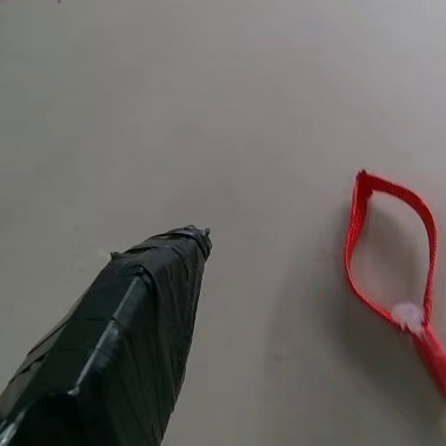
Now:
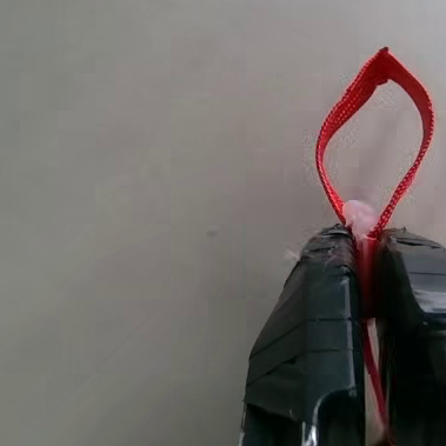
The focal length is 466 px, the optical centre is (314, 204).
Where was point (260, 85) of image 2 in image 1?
[261, 170]
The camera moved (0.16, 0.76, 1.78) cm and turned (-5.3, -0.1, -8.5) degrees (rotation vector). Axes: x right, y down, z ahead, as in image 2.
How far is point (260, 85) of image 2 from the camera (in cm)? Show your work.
Same point in image 1: (261, 170)
Lens distortion: small
Without the rotation = (261, 170) rotated by (5.3, 0.1, 8.5) degrees = (270, 119)
Parallax in y = 119 - 85 = 34 px
Pixels from centre = 119 - 204 = -85 px
Depth = (focal length × move down - pixels from centre × move ahead) / parallax = (466 × 0.76 - (-85) × 1.78) / 34 = (354.16 - (-151.3)) / 34 = 505.46 / 34 = 14.9 cm
